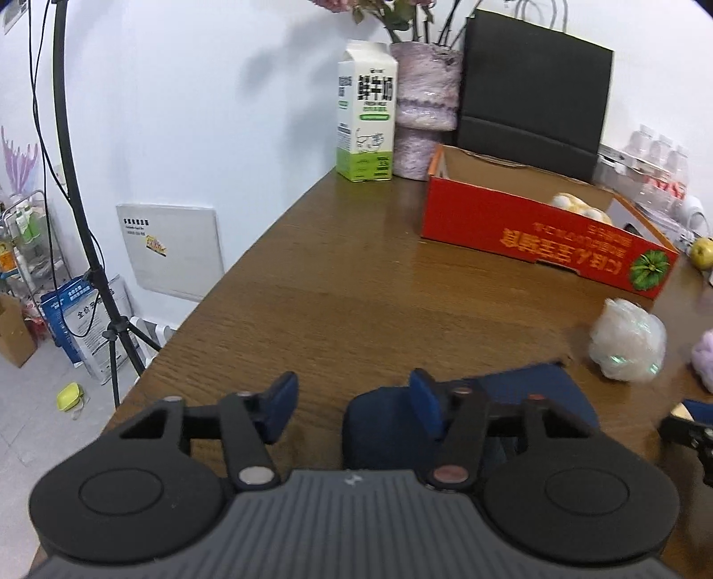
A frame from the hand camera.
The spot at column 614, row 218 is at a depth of 41.2 centimeters.
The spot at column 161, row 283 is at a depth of 99.0 centimeters.
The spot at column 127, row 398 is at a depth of 16.6 centimeters.
